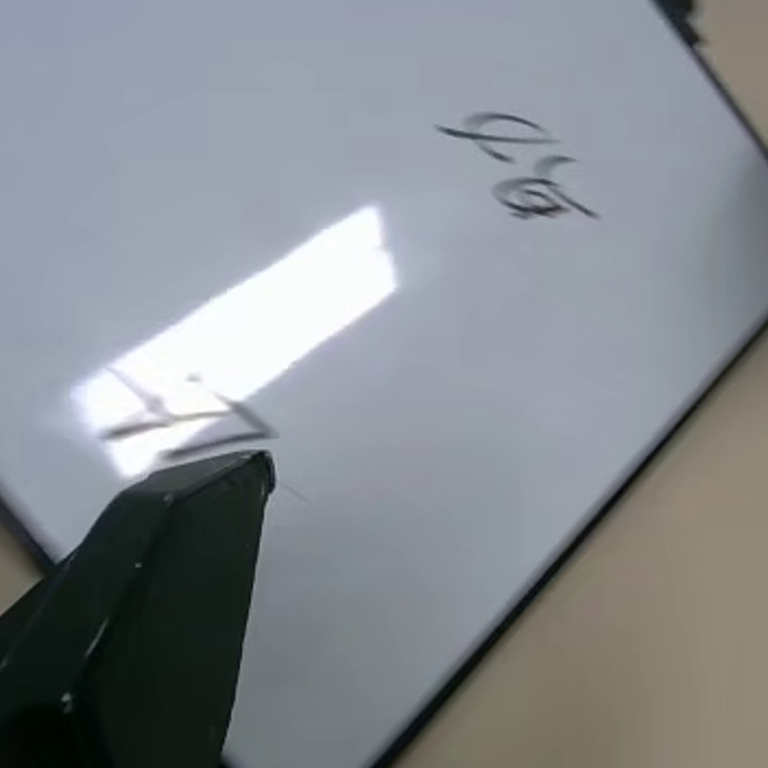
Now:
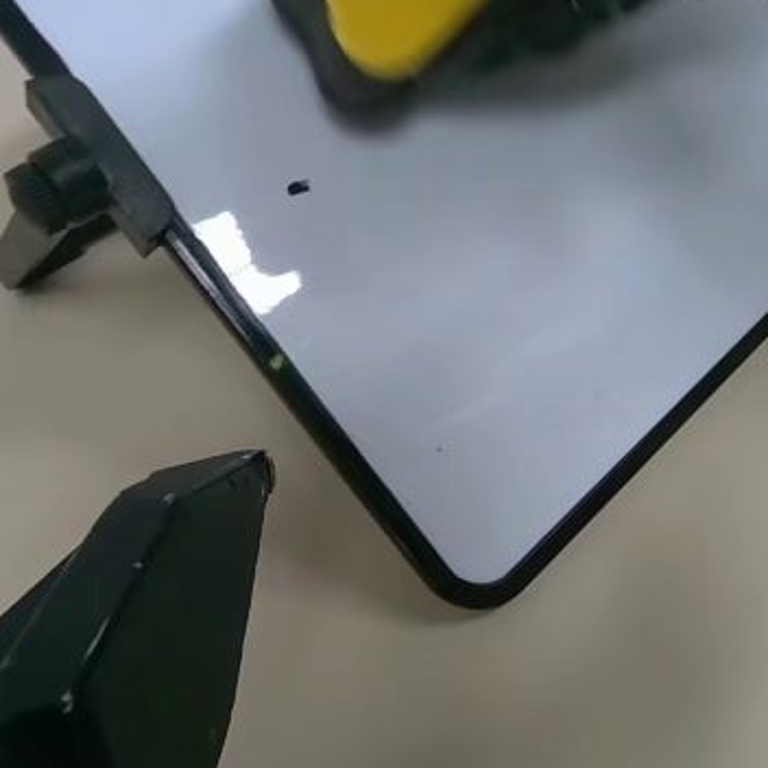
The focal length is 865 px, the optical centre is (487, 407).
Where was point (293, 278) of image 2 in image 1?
hidden
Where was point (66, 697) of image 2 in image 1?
on the gripper
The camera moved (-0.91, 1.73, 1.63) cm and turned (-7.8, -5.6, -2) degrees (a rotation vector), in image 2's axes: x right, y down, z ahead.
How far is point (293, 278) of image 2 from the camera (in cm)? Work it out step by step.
Match in image 1: hidden, so can't triangulate
Estimated depth ≈ 15.6 cm
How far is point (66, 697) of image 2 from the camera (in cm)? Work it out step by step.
Match in image 1: it moves with the camera, so can't triangulate
Estimated depth ≈ 5.8 cm
